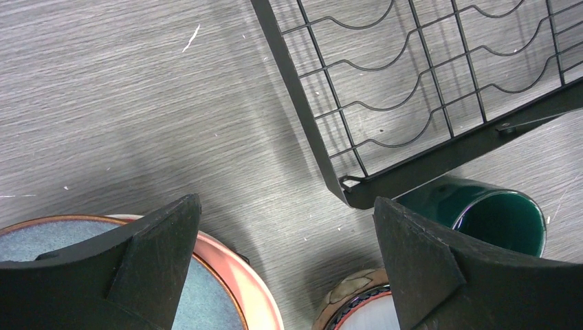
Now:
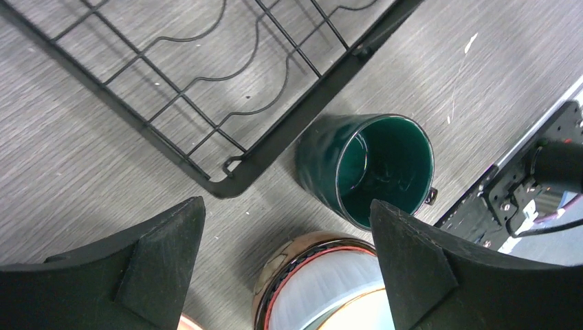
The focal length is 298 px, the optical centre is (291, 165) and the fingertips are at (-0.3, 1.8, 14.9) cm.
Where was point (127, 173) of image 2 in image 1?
[263, 155]
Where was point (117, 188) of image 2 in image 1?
[250, 164]
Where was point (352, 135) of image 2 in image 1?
[481, 196]
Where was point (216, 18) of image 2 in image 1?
[388, 59]
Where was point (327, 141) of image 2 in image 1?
[448, 194]
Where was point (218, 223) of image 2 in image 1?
[312, 227]
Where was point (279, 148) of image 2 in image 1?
[400, 185]
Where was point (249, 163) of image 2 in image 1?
[366, 187]
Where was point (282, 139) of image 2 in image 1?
[403, 178]
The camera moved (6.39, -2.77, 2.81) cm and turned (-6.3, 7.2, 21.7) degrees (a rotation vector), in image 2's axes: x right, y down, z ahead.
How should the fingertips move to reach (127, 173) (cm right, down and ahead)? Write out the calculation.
Match in image 1: (263, 155)
Lens distortion: small
With the camera's turn undone = (263, 155) rotated by (6.3, -7.2, -21.7) degrees = (217, 141)
Disparity in x = 217 − 127 = 90 px
Pixels from centre = 217 − 291 = -74 px
Depth = (focal length × move right − pixels from centre × move ahead) / disparity = (298 × 6.39 − (-74) × 2.81) / 90 = (1904.22 − (-207.94)) / 90 = 2112.16 / 90 = 23.5 cm
Right of the camera = (x − centre x) × depth / focal length = (127 − 291) × 23.5 / 298 = -12.9 cm
Down from the camera = (y − centre y) × depth / focal length = (173 − 165) × 23.5 / 298 = 0.6 cm
Offset = (right, down, depth) − fingertips = (-12.9, 0.6, 23.5) − (-0.3, 1.8, 14.9) = (-12.6, -1.2, 8.6) cm
Between the fingers? no
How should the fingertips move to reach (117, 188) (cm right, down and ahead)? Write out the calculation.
Match in image 1: (250, 164)
Lens distortion: small
With the camera's turn undone = (250, 164) rotated by (6.3, -7.2, -21.7) degrees = (208, 154)
Disparity in x = 208 − 117 = 91 px
Pixels from centre = 208 − 291 = -83 px
Depth = (focal length × move right − pixels from centre × move ahead) / disparity = (298 × 6.39 − (-83) × 2.81) / 91 = (1904.22 − (-233.23)) / 91 = 2137.45 / 91 = 23.5 cm
Right of the camera = (x − centre x) × depth / focal length = (117 − 291) × 23.5 / 298 = -13.7 cm
Down from the camera = (y − centre y) × depth / focal length = (188 − 165) × 23.5 / 298 = 1.8 cm
Offset = (right, down, depth) − fingertips = (-13.7, 1.8, 23.5) − (-0.3, 1.8, 14.9) = (-13.4, 0.0, 8.6) cm
Between the fingers? no
